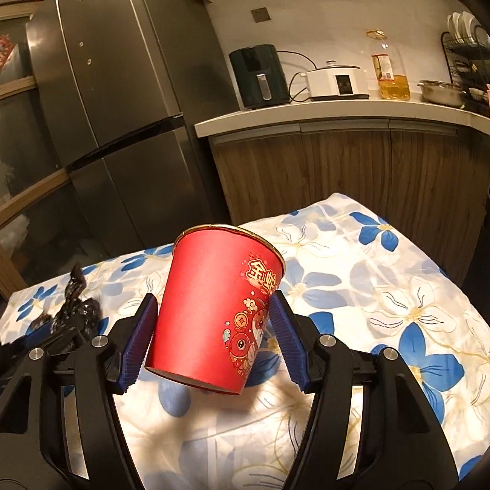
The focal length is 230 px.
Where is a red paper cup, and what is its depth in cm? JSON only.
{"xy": [216, 313], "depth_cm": 9.8}
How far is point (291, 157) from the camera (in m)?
0.67
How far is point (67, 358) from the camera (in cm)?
6.7
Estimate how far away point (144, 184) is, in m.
0.79
